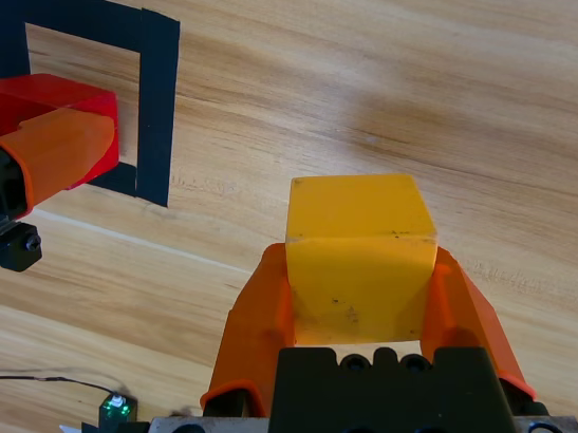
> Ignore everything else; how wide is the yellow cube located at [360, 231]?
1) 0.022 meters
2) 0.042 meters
2
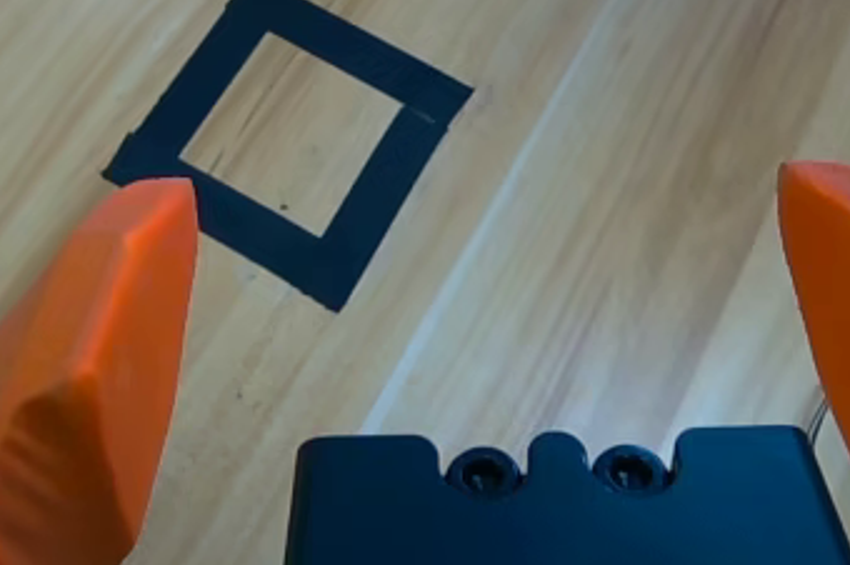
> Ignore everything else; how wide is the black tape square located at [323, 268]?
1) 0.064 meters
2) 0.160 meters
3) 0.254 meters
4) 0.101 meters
4
